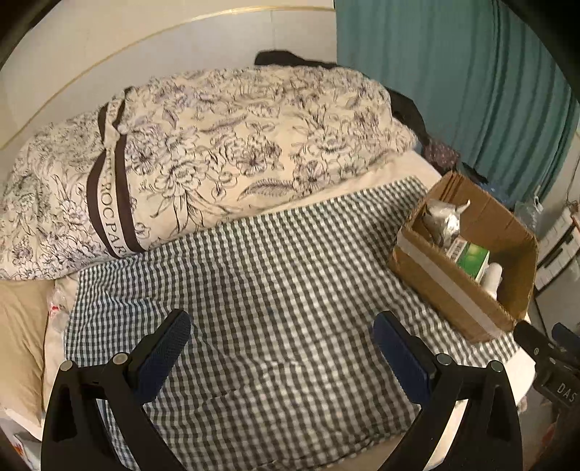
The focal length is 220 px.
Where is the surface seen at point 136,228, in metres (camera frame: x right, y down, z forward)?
(-0.347, -0.043, 0.442)

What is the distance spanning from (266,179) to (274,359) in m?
0.39

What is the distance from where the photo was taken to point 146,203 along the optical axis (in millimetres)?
413

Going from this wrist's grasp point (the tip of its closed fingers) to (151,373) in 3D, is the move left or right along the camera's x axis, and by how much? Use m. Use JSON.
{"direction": "left", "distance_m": 0.050}

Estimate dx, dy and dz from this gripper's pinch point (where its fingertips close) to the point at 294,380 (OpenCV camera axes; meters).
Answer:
(0.017, 0.176, 0.179)

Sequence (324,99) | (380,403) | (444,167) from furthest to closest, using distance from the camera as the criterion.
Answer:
(444,167), (324,99), (380,403)

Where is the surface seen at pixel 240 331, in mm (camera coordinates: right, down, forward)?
(-75, 146, 365)

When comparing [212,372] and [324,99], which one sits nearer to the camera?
[212,372]

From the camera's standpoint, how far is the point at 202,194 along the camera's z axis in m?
0.46

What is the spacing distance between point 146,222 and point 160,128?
239 millimetres

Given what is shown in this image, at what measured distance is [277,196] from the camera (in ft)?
1.72

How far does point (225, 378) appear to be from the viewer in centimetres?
31.4

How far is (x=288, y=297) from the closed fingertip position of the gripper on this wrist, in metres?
0.28

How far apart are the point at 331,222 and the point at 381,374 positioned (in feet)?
1.09

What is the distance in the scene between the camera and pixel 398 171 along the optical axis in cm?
58.1

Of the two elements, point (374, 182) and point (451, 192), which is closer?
point (451, 192)

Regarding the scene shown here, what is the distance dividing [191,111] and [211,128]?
9.4cm

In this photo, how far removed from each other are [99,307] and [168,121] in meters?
0.49

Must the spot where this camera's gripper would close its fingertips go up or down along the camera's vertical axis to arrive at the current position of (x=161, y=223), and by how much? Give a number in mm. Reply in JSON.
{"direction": "up", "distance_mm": 88}

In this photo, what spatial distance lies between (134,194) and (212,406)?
1.481 ft

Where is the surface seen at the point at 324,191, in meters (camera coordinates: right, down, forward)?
(0.104, -0.144, 0.558)

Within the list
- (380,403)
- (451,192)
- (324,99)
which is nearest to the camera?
(380,403)

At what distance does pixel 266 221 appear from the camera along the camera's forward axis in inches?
19.89

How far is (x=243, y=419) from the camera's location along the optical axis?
0.27 m

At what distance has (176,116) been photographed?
18.25 inches

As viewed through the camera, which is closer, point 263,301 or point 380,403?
point 380,403

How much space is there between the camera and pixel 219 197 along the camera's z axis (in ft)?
1.57
